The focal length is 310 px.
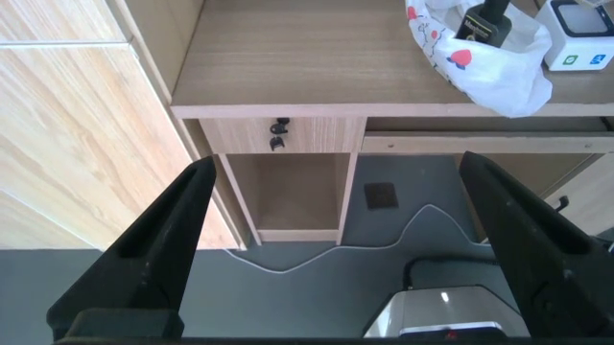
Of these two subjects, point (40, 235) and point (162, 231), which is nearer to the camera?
point (162, 231)

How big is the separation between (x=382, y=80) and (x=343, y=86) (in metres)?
0.067

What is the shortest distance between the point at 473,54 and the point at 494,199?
1.284 ft

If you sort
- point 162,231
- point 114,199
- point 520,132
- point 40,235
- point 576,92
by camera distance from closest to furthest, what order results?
point 162,231
point 576,92
point 520,132
point 114,199
point 40,235

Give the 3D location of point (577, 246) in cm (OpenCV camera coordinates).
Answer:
(7.2, 1.8, 8.5)

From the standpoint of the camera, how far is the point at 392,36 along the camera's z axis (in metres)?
0.594

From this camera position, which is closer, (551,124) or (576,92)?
(576,92)

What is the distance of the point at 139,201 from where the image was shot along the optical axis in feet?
2.484

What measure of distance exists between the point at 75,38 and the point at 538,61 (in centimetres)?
62.7

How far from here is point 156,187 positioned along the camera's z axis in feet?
2.320

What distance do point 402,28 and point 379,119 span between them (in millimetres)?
186

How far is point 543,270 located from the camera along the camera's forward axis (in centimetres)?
8.4

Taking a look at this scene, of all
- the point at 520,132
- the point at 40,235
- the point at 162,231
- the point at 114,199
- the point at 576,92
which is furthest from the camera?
the point at 40,235

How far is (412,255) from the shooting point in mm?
1092

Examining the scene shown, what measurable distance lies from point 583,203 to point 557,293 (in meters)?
1.021

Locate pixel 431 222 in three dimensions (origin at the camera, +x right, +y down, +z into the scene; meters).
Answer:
(0.453, 0.153, 1.154)

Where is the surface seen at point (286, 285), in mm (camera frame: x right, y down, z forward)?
(-65, 344, 1048)

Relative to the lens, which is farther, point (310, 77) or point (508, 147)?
point (508, 147)

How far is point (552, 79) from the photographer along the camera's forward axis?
0.530 metres

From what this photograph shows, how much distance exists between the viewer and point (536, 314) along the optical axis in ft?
0.289

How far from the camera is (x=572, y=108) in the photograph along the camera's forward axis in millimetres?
508

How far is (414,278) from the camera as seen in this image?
1.052 metres

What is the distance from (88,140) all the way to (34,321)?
0.848 metres
